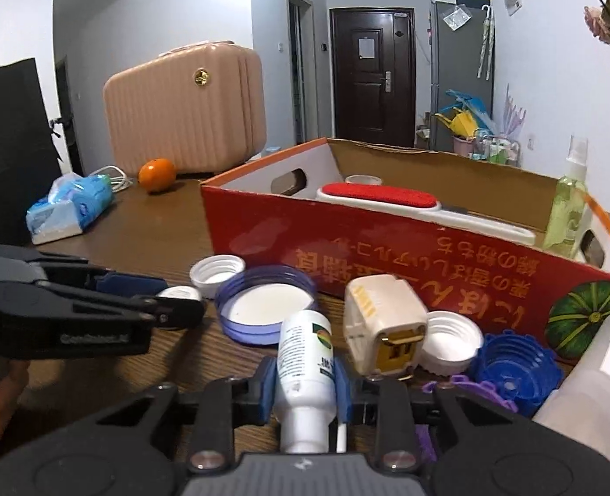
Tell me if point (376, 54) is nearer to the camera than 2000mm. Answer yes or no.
No.
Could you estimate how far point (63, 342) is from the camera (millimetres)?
101mm.
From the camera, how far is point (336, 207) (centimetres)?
19.0cm.
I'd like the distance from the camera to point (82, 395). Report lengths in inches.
5.9in.
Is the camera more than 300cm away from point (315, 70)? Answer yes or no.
Yes.
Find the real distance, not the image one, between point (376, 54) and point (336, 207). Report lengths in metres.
4.708m.
